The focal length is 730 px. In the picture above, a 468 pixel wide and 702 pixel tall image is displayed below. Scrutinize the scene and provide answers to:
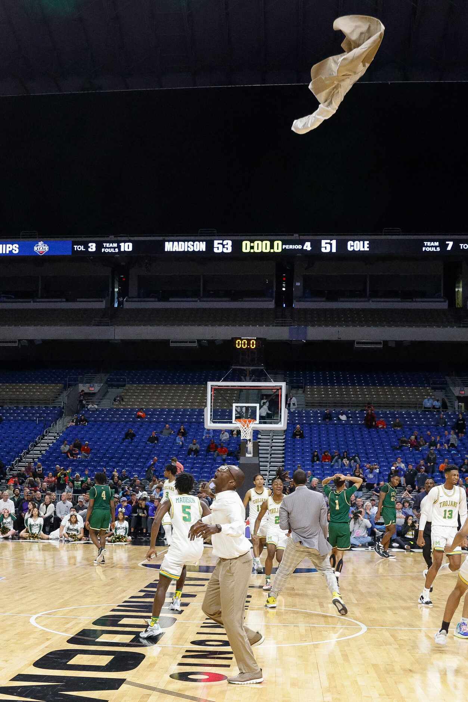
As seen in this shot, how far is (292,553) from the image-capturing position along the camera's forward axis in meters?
10.7

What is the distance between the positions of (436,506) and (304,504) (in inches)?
80.9

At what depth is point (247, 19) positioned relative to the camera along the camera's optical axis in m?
31.0

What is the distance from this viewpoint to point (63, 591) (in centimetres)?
1248

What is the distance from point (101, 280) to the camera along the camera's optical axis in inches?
1617

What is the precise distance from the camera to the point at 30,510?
2175 cm

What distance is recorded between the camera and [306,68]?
1308 inches

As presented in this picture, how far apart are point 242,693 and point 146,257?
33339mm

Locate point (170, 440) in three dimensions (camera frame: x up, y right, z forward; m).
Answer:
(-3.75, -2.64, 30.61)

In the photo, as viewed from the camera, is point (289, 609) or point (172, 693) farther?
point (289, 609)

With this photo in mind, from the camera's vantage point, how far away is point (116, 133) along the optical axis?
36.2m

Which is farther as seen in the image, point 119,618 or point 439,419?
point 439,419

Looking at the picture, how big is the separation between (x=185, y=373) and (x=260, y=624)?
97.7 ft

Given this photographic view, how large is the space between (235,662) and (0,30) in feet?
102

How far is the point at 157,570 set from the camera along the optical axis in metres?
15.8

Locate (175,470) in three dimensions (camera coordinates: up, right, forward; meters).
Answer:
(-1.97, -0.96, 12.13)

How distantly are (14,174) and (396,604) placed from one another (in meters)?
31.3

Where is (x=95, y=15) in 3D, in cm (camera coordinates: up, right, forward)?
(1399, -576, 3055)

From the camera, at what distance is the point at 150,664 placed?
7355 mm

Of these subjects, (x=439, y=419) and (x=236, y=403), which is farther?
(x=439, y=419)

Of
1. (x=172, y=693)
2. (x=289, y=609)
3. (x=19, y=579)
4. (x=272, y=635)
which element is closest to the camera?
(x=172, y=693)

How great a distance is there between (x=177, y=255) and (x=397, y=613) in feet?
86.3

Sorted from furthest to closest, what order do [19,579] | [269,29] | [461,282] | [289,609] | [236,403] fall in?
[461,282] → [269,29] → [236,403] → [19,579] → [289,609]
